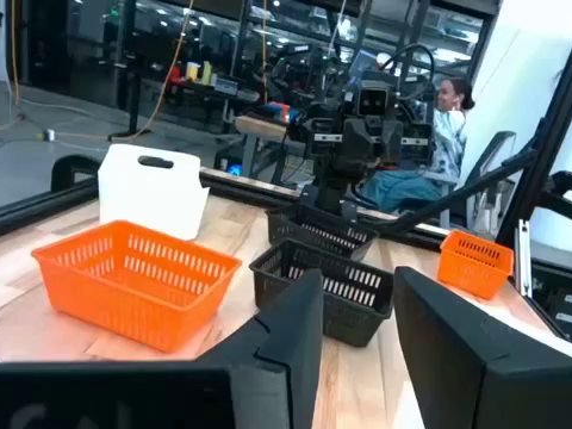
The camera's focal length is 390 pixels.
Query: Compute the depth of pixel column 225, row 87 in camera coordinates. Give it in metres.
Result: 3.766 metres
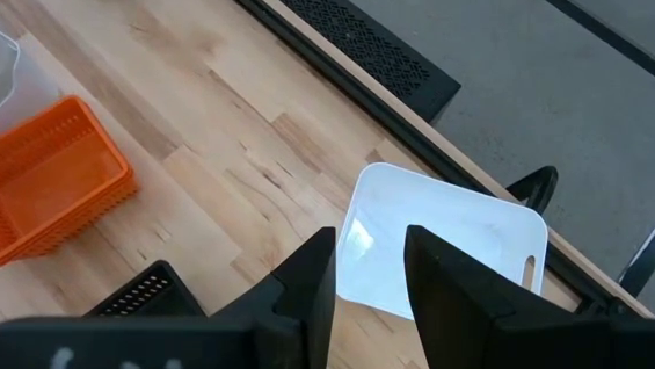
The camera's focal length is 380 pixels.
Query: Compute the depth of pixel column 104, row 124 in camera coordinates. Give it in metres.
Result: 0.466 metres
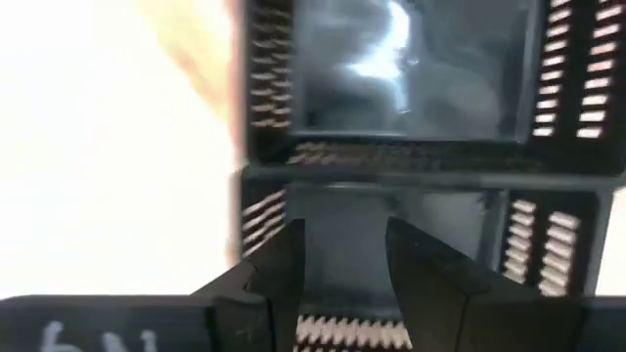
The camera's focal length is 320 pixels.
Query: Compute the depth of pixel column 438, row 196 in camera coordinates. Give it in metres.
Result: 0.170 metres
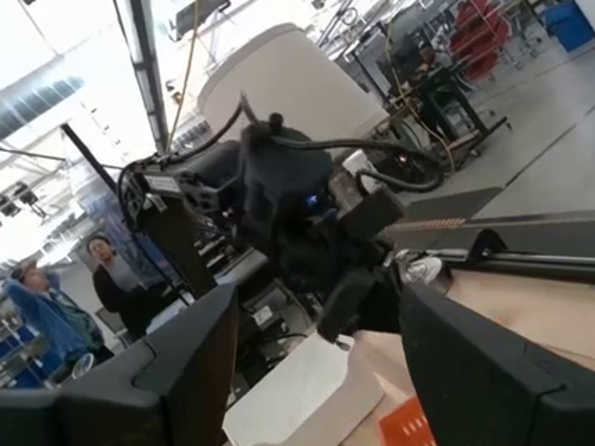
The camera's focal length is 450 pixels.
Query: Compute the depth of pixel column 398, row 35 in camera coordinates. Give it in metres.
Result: 4.464 metres
